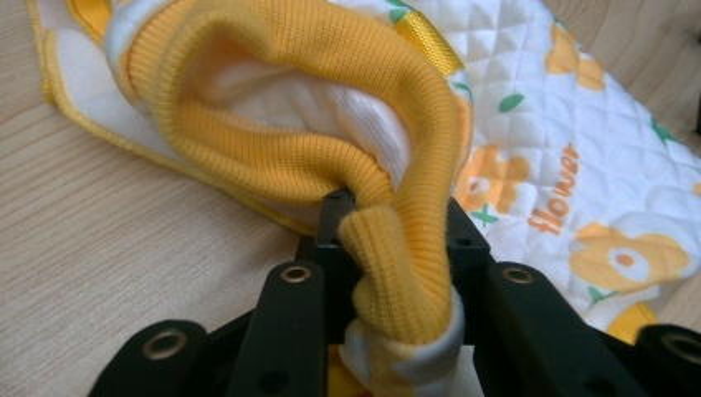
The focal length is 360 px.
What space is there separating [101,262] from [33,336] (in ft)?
0.07

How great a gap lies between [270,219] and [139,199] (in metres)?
0.04

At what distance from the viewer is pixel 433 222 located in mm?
74

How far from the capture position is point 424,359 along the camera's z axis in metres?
0.07

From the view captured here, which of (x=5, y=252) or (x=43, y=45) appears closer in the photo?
(x=5, y=252)

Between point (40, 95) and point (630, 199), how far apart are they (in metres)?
0.19

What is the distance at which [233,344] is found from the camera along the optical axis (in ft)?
0.22

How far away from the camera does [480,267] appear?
0.08 meters

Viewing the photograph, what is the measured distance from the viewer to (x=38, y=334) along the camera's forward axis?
0.09m

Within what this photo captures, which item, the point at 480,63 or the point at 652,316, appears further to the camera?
the point at 480,63

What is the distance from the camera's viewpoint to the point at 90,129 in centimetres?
11.6

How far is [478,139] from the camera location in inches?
4.11

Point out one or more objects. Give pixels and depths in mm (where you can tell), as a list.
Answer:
- yellow ribbed cuff (405, 273): 68 mm
- garment (561, 149)

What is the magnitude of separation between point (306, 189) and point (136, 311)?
2.31 inches

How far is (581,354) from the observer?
0.170ft

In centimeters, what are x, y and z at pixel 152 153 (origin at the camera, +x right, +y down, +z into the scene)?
(-6.4, -1.5, 11.6)

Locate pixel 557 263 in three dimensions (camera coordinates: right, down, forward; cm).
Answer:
(5.2, 1.6, 9.0)

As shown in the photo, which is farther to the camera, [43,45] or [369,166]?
[43,45]
